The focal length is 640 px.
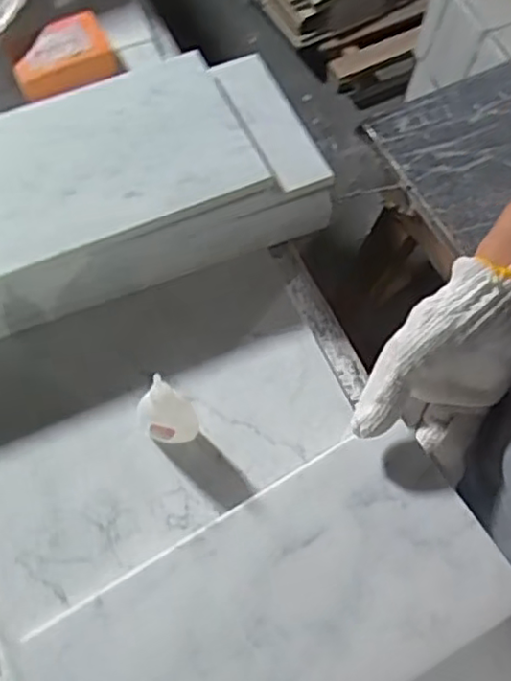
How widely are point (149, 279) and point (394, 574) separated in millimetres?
301

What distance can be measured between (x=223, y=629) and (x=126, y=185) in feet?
1.094

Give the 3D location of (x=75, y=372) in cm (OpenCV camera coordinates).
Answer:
(-15.5, 2.8, 54.0)

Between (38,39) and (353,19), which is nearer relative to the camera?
(38,39)

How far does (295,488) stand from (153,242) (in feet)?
0.715

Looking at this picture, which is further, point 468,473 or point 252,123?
point 252,123

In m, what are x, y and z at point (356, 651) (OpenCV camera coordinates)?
(0.064, 0.199, 0.389)

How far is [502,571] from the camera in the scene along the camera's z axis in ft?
1.322

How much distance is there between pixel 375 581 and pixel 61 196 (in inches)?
14.19

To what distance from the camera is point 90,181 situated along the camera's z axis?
1.648ft

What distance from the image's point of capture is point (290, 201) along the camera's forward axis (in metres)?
0.538

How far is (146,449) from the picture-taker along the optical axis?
18.80 inches

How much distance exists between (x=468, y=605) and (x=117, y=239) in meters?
0.352

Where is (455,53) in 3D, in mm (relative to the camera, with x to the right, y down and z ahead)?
(372, -530, 1297)

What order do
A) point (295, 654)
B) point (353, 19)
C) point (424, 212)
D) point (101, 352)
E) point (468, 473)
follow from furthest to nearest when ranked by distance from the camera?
point (353, 19), point (424, 212), point (101, 352), point (468, 473), point (295, 654)

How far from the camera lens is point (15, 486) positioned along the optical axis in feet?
1.520

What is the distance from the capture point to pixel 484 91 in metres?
0.887

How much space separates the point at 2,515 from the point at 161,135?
12.62 inches

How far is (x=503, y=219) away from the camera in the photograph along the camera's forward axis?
40.1cm

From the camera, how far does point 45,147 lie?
518 mm

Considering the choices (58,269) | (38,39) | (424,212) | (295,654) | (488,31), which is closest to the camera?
(295,654)

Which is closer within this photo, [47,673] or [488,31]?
[47,673]

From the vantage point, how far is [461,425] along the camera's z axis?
0.438 m
